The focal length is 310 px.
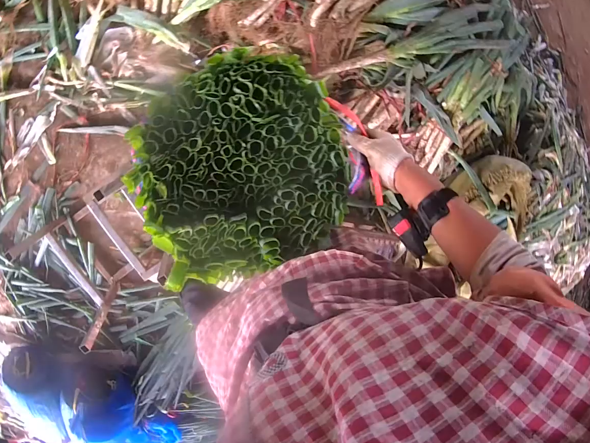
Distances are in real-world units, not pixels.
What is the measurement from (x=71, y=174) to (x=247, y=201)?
768mm

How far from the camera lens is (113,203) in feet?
3.054

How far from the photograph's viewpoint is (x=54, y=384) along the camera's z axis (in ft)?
2.940

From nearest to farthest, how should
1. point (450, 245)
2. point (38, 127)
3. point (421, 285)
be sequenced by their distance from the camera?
point (450, 245)
point (421, 285)
point (38, 127)

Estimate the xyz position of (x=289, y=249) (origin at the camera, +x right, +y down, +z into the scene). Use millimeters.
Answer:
(-9, 46, 509)

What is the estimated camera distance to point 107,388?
3.286 ft

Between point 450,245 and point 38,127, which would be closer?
point 450,245

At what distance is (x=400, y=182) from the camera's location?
415 mm

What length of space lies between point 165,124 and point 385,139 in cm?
31.7

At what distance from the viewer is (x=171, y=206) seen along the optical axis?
1.472 feet

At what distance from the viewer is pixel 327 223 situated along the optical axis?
0.509m

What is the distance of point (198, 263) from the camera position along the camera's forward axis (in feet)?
1.556

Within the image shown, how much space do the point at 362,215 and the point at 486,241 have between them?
0.845 meters

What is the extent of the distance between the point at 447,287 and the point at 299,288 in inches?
9.09

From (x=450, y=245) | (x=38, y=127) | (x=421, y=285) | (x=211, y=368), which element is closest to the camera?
(x=450, y=245)

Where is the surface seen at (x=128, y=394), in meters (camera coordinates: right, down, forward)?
(-0.672, 0.747, 1.040)

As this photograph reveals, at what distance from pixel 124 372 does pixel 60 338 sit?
32.4 centimetres

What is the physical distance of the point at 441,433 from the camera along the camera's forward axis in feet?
0.495

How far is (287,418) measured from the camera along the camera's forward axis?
20.4 cm

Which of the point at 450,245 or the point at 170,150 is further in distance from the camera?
the point at 170,150

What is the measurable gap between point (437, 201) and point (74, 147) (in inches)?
40.84

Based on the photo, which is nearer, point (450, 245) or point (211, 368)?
point (450, 245)

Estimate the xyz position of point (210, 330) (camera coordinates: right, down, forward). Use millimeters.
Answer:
(-154, 207, 550)
